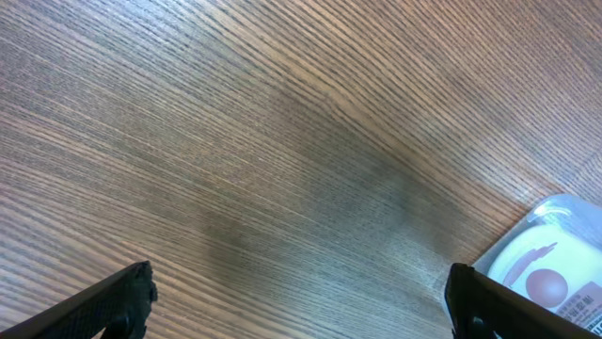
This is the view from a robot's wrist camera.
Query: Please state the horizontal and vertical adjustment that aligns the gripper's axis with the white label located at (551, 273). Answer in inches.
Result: 5.9 inches to the right; 2.5 inches down
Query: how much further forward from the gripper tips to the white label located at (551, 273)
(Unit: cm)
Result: about 6.4 centimetres
